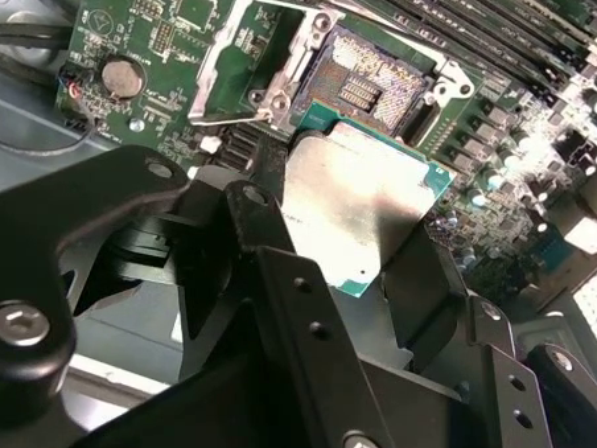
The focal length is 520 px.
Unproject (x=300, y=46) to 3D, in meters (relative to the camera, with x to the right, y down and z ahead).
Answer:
(0.001, -0.087, 0.259)

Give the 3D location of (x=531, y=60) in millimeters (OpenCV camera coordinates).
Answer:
(118, -83, 260)

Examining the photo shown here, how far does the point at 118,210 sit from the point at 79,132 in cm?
22.6

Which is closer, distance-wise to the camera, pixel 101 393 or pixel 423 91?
pixel 101 393

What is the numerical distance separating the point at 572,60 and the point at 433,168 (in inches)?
6.51

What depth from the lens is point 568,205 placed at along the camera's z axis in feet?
0.978

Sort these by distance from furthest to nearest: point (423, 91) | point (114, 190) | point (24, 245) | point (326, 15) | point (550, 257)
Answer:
point (550, 257) > point (423, 91) > point (326, 15) > point (114, 190) > point (24, 245)

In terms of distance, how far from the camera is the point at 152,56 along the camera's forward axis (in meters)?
0.272

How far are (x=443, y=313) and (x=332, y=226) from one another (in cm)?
4.1

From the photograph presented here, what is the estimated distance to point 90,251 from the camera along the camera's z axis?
0.088m

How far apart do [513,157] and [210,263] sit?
0.748 ft

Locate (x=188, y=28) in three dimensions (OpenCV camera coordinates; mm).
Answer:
(-55, -98, 263)

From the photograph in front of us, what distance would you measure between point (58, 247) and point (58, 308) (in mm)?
13

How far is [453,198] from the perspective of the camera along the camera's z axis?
1.021 ft

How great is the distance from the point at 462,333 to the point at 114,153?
0.081 meters

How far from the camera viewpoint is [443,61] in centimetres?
26.4

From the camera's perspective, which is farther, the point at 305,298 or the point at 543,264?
the point at 543,264

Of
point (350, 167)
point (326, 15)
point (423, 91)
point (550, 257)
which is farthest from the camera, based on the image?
point (550, 257)

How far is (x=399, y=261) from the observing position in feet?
0.495

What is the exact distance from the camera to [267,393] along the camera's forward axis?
76 millimetres

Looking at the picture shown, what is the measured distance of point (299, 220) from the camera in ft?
0.484

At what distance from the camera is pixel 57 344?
0.206 feet

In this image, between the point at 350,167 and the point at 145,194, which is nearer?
the point at 145,194
